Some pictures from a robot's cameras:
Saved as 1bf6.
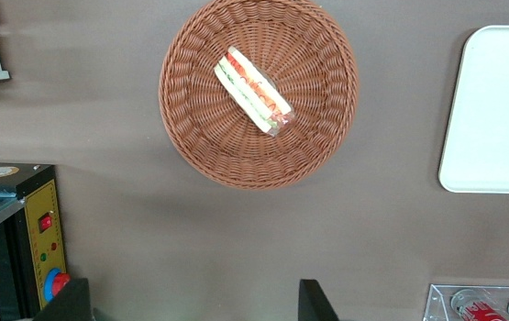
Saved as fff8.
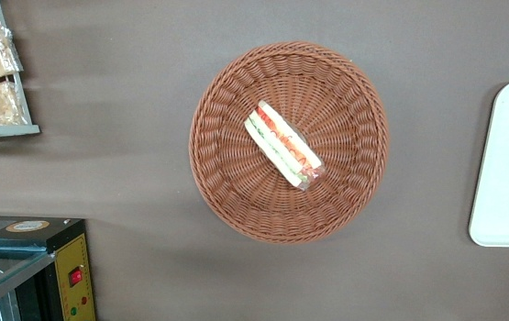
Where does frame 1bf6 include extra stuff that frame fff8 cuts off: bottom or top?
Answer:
bottom
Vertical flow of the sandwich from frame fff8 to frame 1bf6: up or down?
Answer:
up
